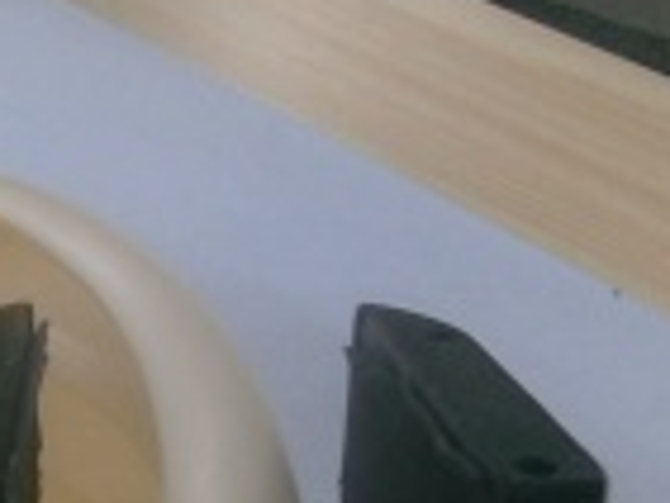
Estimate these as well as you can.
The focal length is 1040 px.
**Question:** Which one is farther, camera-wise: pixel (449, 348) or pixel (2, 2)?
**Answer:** Of pixel (449, 348) and pixel (2, 2), the one with the larger depth is pixel (2, 2).

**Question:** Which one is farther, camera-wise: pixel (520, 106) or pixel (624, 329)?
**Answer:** Of pixel (520, 106) and pixel (624, 329), the one with the larger depth is pixel (520, 106).

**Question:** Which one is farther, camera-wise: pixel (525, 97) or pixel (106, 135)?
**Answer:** Of pixel (525, 97) and pixel (106, 135), the one with the larger depth is pixel (525, 97).

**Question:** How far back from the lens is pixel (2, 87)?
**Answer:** In camera coordinates, pixel (2, 87) has a depth of 26.1 centimeters.

